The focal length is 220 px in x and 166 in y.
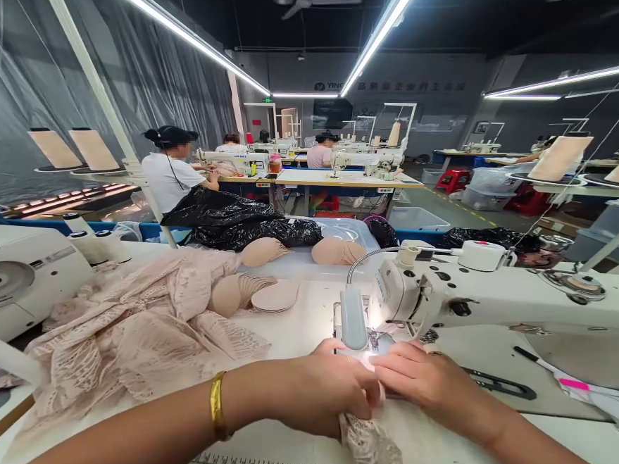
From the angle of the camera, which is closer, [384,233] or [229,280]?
[229,280]

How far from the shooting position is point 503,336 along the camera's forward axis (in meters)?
0.41

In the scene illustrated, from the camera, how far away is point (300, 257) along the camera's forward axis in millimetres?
590

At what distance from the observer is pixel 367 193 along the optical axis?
180.8cm

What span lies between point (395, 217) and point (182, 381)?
2.15 m

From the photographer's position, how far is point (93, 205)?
2.54 meters

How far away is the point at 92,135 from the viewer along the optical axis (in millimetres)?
432

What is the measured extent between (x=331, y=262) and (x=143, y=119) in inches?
149.44

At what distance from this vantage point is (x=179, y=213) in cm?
52.3

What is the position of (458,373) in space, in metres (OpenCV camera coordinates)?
(0.179, 0.225, 0.272)

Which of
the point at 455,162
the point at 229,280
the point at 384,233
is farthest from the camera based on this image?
the point at 455,162

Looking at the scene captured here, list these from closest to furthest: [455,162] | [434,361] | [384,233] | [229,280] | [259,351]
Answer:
[434,361]
[259,351]
[229,280]
[384,233]
[455,162]

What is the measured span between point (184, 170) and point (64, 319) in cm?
111.4

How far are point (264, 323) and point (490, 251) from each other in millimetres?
374

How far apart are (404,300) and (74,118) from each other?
338.8 cm

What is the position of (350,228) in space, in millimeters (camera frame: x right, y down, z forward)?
(142, -19, 768)

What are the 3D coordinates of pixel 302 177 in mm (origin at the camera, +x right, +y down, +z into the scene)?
(-56, -558, 1651)

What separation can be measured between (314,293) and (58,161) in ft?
2.35

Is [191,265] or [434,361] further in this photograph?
[191,265]

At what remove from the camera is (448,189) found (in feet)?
12.47

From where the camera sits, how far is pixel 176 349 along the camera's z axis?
0.33 m

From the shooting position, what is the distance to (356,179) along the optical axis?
1674 millimetres

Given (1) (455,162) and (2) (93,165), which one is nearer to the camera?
(2) (93,165)
